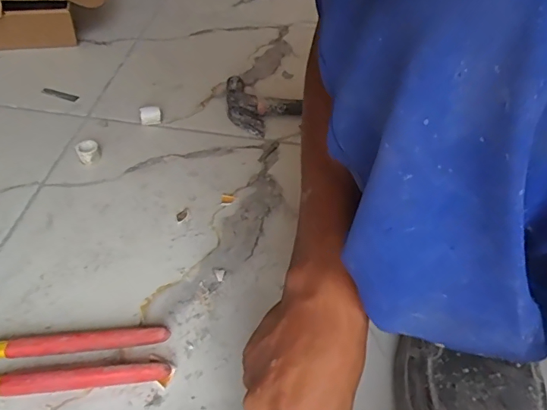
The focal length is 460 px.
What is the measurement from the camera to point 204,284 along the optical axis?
44.5 centimetres

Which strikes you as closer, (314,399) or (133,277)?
(314,399)

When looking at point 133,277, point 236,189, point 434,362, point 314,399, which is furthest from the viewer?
point 236,189

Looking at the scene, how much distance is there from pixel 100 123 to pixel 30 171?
0.123 meters

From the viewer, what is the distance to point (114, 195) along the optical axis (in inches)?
20.31

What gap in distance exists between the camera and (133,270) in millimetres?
447

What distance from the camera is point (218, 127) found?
0.636 metres

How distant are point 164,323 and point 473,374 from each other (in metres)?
0.254

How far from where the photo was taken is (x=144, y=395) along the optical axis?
36.3cm

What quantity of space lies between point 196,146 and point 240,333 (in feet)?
0.915

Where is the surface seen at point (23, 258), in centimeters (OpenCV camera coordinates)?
(-24.6, 5.2, 43.8)

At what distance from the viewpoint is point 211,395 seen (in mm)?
372

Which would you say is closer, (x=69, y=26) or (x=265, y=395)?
(x=265, y=395)

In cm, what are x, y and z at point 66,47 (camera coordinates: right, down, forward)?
(-34.6, -26.3, 73.9)

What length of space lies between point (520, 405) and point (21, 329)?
39.8 cm

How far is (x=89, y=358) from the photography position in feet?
1.236

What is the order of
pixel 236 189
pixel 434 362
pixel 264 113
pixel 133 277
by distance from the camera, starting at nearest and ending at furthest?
pixel 434 362 < pixel 133 277 < pixel 236 189 < pixel 264 113

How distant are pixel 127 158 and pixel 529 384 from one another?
0.468 metres

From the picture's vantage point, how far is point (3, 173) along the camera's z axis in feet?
1.694

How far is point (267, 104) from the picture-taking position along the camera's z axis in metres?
0.656

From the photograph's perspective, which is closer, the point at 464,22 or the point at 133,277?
the point at 464,22

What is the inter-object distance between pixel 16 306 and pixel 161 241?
0.146 metres

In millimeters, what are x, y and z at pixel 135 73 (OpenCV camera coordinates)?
(-217, -207, 704)
